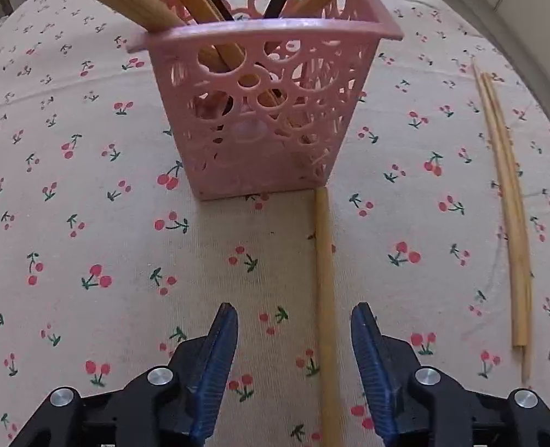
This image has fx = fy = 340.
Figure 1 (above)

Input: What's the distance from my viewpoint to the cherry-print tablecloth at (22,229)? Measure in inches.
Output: Roughly 6.0in.
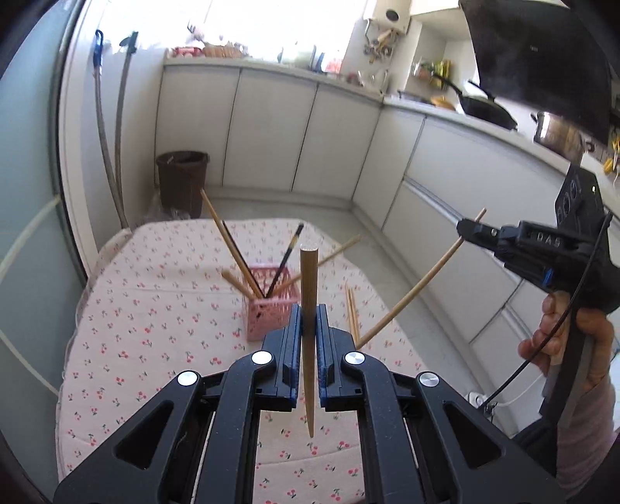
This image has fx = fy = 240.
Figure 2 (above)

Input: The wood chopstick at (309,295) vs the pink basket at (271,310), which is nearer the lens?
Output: The wood chopstick.
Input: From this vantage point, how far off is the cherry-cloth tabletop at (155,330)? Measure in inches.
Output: Roughly 12.3in.
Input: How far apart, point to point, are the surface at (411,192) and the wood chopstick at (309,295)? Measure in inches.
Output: Roughly 41.0in.
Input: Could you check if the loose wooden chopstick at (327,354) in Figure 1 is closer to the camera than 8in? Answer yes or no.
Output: Yes.
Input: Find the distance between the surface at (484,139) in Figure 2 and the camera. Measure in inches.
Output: Roughly 23.8in.
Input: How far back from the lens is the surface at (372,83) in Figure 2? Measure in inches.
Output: Roughly 53.1in.
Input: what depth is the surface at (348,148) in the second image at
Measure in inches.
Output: Roughly 50.3in.
